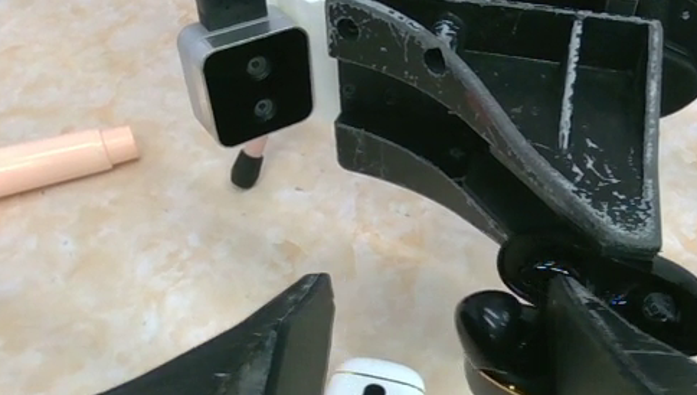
The spot at (65,25) vs the spot at (85,365): is the first one nearer the camera?
No.

Depth order question: does the spot at (324,309) come after the spot at (216,265) going away from the camera?
No.

Depth of the spot at (45,127) from the viewer in centimetres?
52.7cm.

Give me the range from the camera to the spot at (687,351). Report lengths in centimetres.
13.0cm.

How far away does the spot at (681,212) sit from the point where this was shot in centimetres?
44.7cm.

Distance of the spot at (65,25) relative to the spot at (681,212) in centimetres?
57.6cm.

How far is the spot at (45,127) away from the spot at (324,309) in centimetres?
45.7cm.

